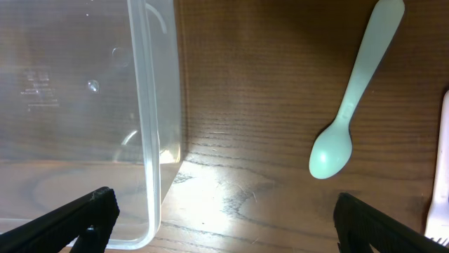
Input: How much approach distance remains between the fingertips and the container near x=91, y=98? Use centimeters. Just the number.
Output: 14.0
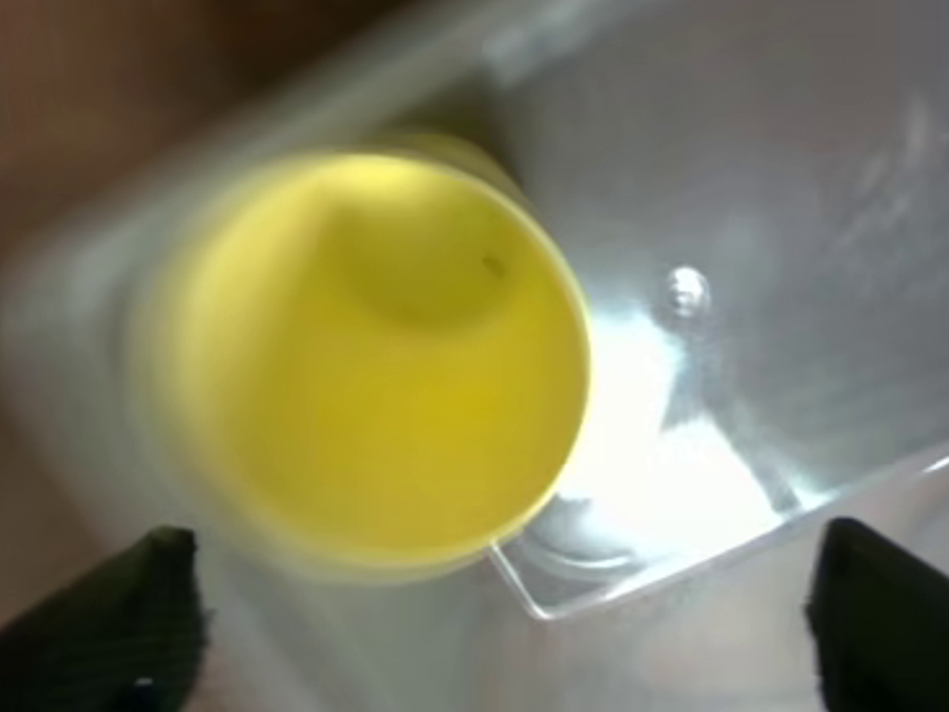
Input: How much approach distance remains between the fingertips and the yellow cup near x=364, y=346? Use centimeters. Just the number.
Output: 11.7
